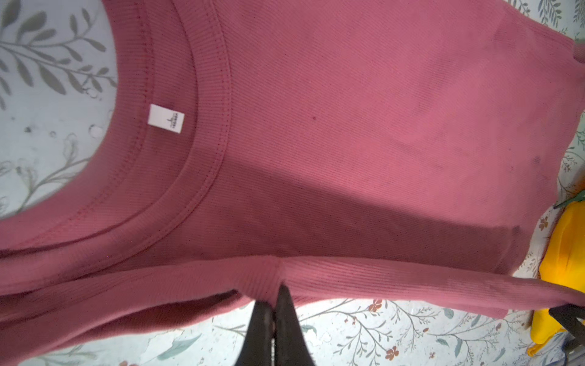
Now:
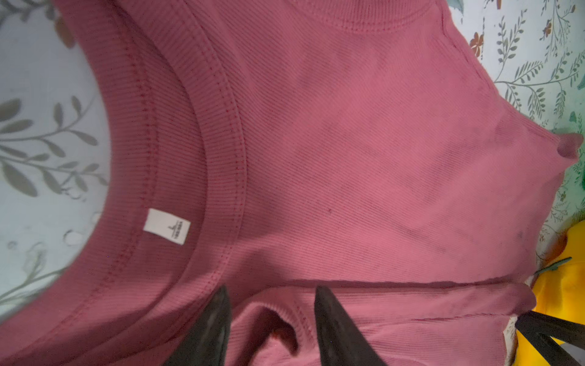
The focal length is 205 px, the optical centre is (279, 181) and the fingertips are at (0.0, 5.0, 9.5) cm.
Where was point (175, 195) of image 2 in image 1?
[170, 93]
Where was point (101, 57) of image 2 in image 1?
out of view
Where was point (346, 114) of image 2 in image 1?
[322, 19]
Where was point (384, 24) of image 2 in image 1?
out of view
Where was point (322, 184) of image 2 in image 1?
[304, 90]
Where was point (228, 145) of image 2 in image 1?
[211, 47]
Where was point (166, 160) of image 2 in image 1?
[161, 63]
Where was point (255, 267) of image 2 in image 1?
[246, 165]
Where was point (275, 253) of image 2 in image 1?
[264, 155]
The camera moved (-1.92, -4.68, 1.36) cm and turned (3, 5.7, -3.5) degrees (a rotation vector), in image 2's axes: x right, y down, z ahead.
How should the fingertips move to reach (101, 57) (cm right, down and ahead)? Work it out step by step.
In image 1: out of view, so can't triangulate
Estimated depth ≈ 7.6 cm
Right of the camera ≈ -6.6 cm
Down from the camera ≈ -4.3 cm
From the fingertips = (right, down, depth) - fingertips = (-6.6, -4.3, 7.6) - (0.0, 5.0, 9.5) = (-6.6, -9.3, -1.9) cm
Would the fingertips close on that exact spot? no
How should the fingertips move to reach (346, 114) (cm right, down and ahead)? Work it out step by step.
In image 1: (322, 19)
Lens distortion: small, but non-square pixels can throw off triangulation
Estimated depth ≈ 11.5 cm
Right of the camera ≈ 3.8 cm
Down from the camera ≈ -3.5 cm
From the fingertips = (right, down, depth) - fingertips = (3.8, -3.5, 11.5) - (0.0, 5.0, 9.5) = (3.8, -8.5, 2.0) cm
Would the fingertips close on that exact spot? no
